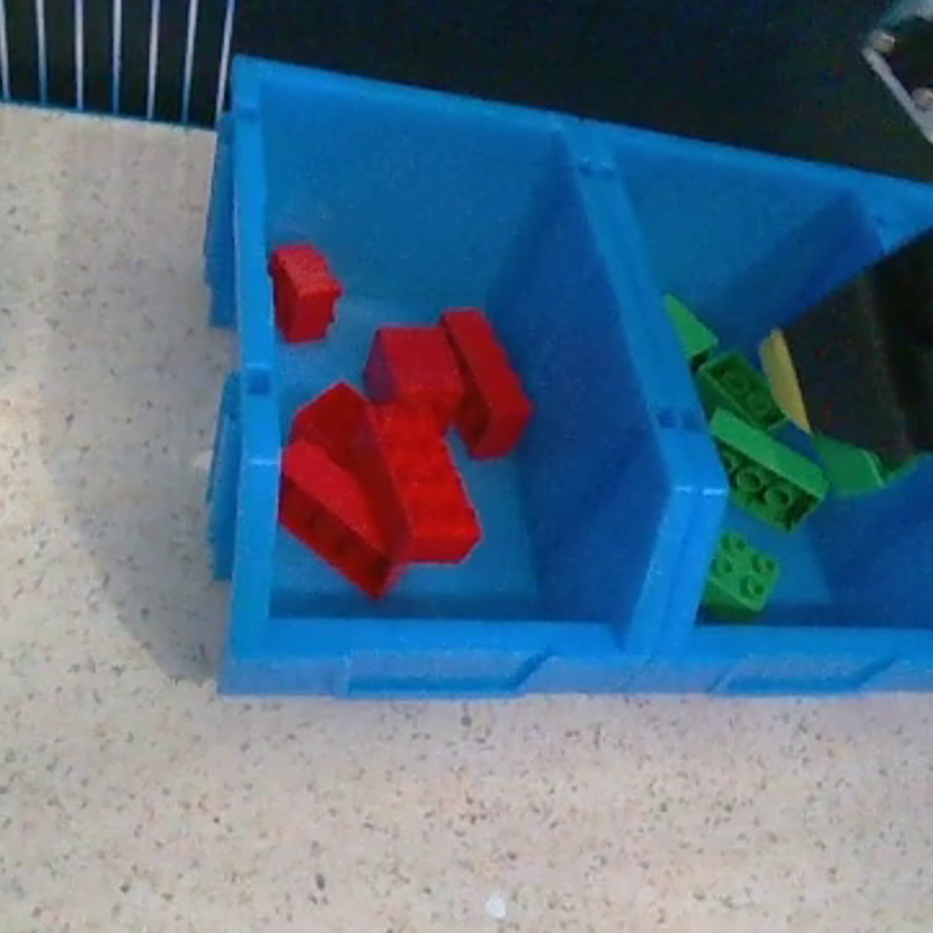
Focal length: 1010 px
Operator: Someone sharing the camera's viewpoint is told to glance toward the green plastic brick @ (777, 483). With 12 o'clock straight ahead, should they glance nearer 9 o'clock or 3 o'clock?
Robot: 3 o'clock
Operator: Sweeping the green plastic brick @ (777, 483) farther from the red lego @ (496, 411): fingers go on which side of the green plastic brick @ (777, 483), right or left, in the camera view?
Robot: left
